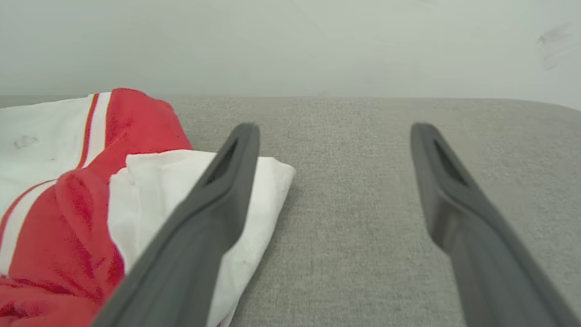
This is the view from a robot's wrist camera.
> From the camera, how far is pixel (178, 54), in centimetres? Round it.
Looks like 61 centimetres.
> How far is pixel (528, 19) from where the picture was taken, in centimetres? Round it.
Estimated at 52 centimetres.
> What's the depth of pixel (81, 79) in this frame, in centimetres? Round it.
About 65 centimetres.
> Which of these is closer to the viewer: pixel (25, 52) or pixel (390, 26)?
It's pixel (390, 26).
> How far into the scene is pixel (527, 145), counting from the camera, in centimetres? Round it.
Around 34 centimetres.
